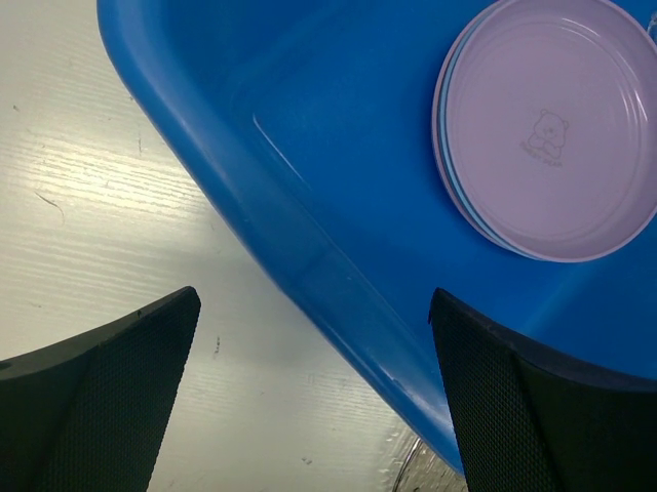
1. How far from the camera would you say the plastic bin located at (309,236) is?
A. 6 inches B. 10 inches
A.
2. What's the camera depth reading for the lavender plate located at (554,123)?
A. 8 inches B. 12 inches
B.
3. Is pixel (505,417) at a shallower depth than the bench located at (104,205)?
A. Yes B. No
A.
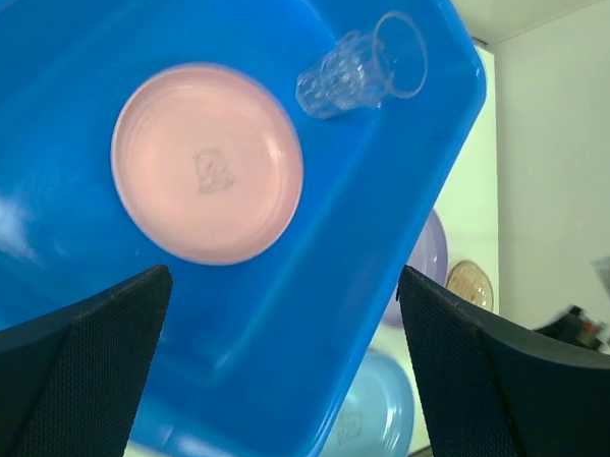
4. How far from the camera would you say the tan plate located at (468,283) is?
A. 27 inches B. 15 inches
A.
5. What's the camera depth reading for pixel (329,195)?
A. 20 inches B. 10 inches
A.
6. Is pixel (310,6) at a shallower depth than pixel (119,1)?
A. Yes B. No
B.
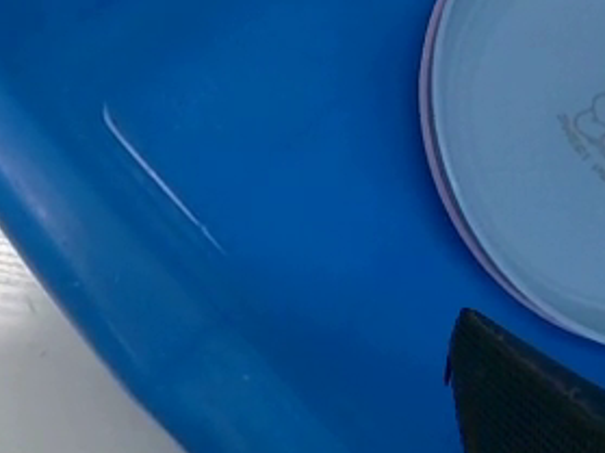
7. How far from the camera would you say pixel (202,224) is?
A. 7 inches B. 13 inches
B.
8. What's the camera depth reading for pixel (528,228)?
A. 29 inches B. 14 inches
B.
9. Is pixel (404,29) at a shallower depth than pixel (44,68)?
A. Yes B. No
B.
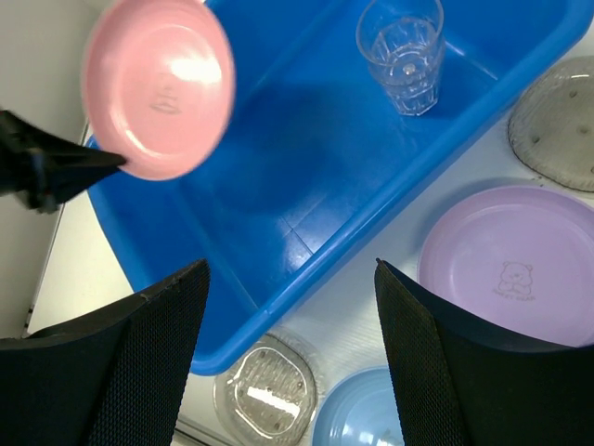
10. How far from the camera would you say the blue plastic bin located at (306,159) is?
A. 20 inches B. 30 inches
A.
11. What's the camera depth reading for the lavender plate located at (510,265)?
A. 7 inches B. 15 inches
B.
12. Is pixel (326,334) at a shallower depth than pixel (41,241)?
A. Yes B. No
A.
